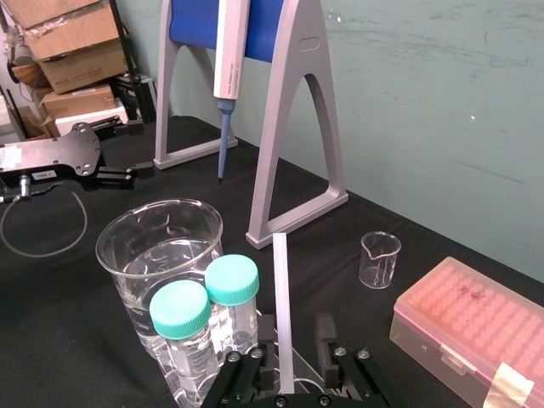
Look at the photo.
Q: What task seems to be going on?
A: Robotic handling of lab equipment
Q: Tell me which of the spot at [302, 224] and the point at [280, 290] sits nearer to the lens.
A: the point at [280, 290]
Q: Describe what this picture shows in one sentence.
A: A black-covered table against a pale green wall holds glass beakers, two bottles with teal caps, a pipette hanging on a stand and a pink-topped box, with robot parts at the edges of the view.
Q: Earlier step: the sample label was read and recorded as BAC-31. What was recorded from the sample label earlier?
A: The sample label was recorded as BAC-31.
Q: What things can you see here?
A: There are two beakers, two teal-capped bottles, a pipette on a grey and blue stand, a box with a pink rack inside, cardboard boxes and robot parts.
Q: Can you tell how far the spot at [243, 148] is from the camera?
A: 65.1cm
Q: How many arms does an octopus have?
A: An octopus has eight arms.
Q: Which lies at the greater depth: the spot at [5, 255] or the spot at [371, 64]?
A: the spot at [371, 64]
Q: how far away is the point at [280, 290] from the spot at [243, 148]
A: 51.4cm
